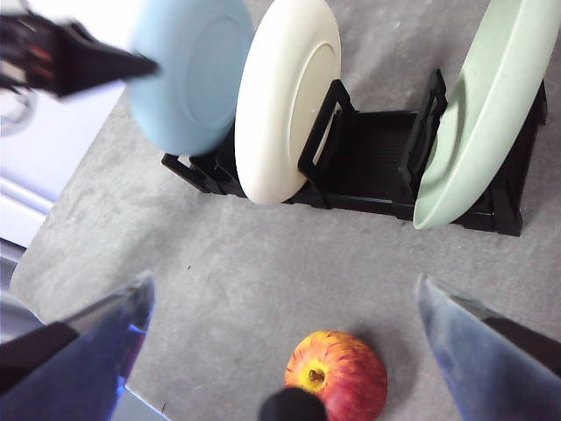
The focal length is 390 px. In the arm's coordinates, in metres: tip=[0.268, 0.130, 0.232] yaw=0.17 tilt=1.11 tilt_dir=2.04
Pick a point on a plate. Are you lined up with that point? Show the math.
Plate: at (293, 65)
Spot straight below the gripper: (437, 408)
Offset right in the image ≈ -0.022 m
Offset up in the image ≈ 0.209 m
Image right, in the arm's axes = (cos(yaw), sin(yaw)) = (cos(0.17), sin(0.17)) = (0.986, 0.169)
Image up, in the arm's axes = (-sin(yaw), cos(yaw)) = (-0.169, 0.986)
Move = offset right × image right + offset up × image up = -0.022 × (0.986, 0.169) + 0.209 × (-0.169, 0.986) = (-0.057, 0.202) m
Goal = tip + move = (0.268, 0.130) + (-0.057, 0.202) = (0.211, 0.332) m
Distance to move = √((-0.057)² + 0.202²) = 0.210 m
Lined up (within 0.02 m)? 0.210 ≥ 0.02, so no
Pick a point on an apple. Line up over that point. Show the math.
Apple: at (331, 364)
Spot straight below the gripper: (437, 408)
Offset right in the image ≈ -0.054 m
Offset up in the image ≈ 0.022 m
Image right, in the arm's axes = (cos(yaw), sin(yaw)) = (cos(0.17), sin(0.17)) = (0.986, 0.169)
Image up, in the arm's axes = (-sin(yaw), cos(yaw)) = (-0.169, 0.986)
Move = offset right × image right + offset up × image up = -0.054 × (0.986, 0.169) + 0.022 × (-0.169, 0.986) = (-0.057, 0.013) m
Goal = tip + move = (0.268, 0.130) + (-0.057, 0.013) = (0.211, 0.143) m
Distance to move = √((-0.057)² + 0.013²) = 0.058 m
Lined up before moving (within 0.02 m)? 0.058 ≥ 0.02, so no
